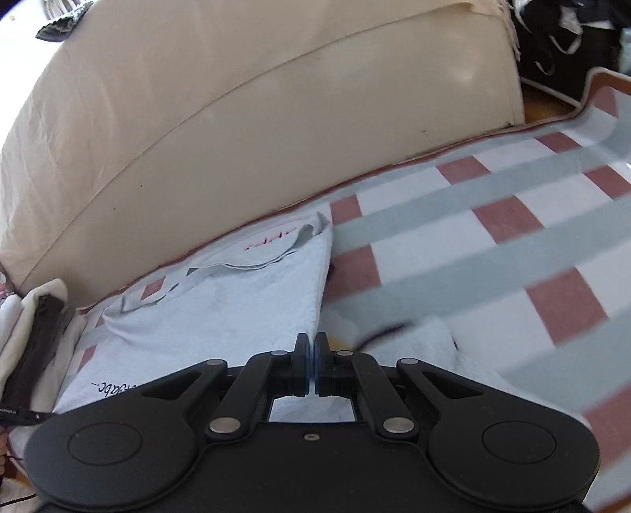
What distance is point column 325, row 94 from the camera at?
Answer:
~35.8 centimeters.
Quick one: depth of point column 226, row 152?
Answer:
~41.2 centimeters.
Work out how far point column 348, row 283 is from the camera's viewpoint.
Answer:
~29.6 centimeters.
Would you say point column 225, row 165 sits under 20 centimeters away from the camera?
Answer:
No.
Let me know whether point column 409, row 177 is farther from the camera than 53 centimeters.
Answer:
No.
